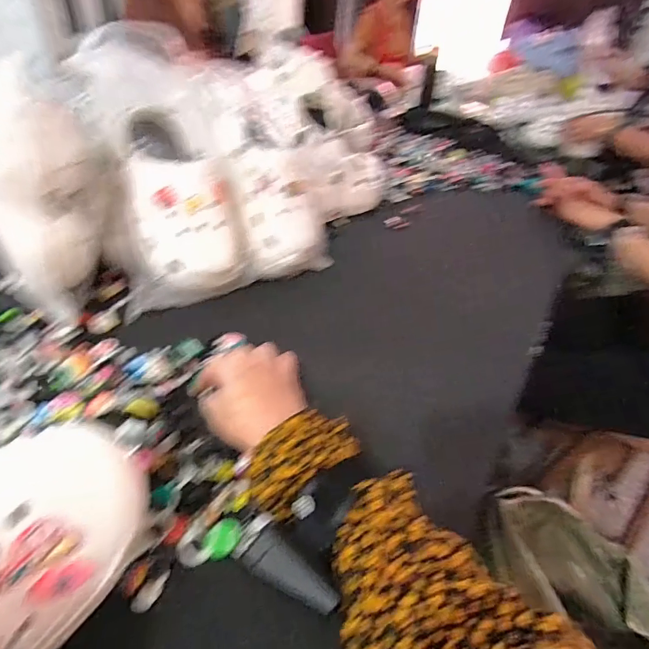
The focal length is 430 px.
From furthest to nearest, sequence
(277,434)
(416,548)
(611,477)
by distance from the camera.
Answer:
(611,477)
(277,434)
(416,548)

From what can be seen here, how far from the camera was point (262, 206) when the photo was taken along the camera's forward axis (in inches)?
22.64

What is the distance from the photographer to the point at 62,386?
16.78 inches

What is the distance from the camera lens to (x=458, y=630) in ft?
0.80

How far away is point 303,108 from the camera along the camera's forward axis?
33.85 inches

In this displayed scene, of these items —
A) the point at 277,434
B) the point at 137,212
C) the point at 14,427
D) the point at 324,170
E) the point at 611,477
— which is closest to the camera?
the point at 277,434

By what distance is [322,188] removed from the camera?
73.0 cm

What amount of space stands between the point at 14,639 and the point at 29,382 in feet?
0.88

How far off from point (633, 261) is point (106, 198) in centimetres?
86.2

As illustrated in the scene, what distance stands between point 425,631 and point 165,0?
1.58m

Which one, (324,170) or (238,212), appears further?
(324,170)

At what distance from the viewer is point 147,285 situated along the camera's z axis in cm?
52.7

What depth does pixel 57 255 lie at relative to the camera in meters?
0.45

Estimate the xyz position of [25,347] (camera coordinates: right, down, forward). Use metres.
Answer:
(-0.313, 0.024, 0.448)

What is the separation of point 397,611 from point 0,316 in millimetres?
513

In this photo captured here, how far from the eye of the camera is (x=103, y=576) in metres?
0.25

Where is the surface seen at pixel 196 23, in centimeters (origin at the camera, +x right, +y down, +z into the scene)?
(-39.0, -91.8, 130.9)

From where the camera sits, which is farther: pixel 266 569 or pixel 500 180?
pixel 500 180

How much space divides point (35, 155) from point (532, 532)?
1101 mm

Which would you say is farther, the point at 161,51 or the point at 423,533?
the point at 161,51

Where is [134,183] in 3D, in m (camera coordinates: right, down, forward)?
(-0.224, -0.165, 0.504)

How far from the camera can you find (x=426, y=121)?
1.45m

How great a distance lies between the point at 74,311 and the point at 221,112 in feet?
1.05
